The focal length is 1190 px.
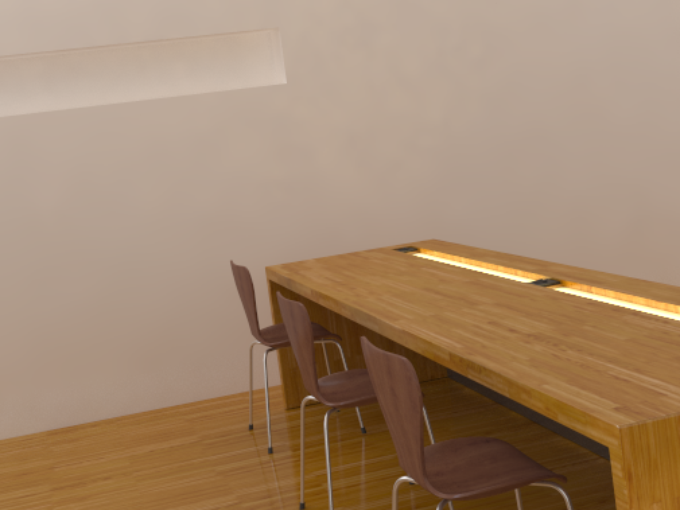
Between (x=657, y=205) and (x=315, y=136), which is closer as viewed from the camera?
(x=315, y=136)

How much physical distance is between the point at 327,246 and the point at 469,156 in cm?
82

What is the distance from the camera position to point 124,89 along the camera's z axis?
5559mm

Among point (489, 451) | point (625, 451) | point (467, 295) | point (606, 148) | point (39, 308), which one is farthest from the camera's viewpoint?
point (606, 148)

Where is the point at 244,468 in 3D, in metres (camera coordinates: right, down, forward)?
(-0.33, 0.75, 4.32)

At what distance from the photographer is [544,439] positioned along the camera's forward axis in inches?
163

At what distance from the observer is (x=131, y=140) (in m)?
5.37

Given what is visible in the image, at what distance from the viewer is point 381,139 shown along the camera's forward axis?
223 inches

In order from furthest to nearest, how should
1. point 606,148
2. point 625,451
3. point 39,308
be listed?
point 606,148 → point 39,308 → point 625,451

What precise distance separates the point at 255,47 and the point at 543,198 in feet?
5.23

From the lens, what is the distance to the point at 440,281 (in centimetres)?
394

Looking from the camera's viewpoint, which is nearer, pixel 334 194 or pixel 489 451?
pixel 489 451

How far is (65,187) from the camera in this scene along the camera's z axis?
5.32m

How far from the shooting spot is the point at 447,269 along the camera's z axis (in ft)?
13.8

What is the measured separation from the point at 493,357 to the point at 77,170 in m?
3.09

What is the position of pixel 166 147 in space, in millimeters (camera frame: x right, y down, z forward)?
(-777, -486, 5411)

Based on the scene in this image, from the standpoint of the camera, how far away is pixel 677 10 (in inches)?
236

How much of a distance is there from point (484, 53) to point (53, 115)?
2.04m

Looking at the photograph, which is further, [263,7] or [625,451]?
[263,7]

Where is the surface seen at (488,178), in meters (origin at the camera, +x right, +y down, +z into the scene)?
(0.73, -0.38, 5.80)

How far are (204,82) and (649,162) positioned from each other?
7.49 ft

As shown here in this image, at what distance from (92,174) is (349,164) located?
117 centimetres

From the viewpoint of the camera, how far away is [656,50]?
19.6 ft
